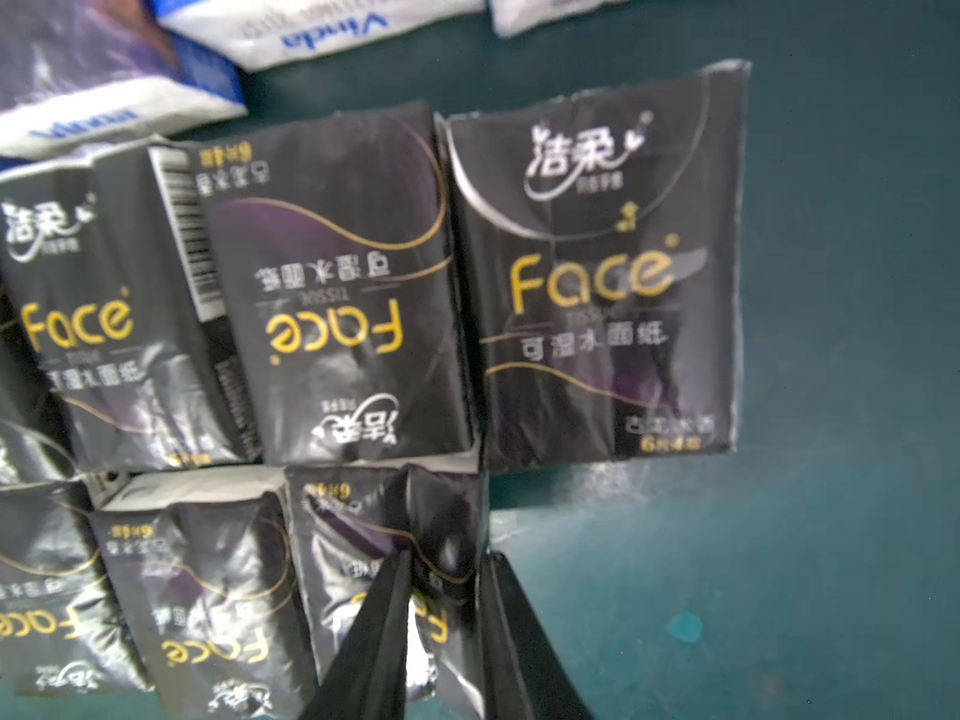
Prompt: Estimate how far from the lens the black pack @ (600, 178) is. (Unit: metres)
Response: About 0.065 metres

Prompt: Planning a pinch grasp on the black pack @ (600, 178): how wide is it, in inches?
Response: About 1.7 inches

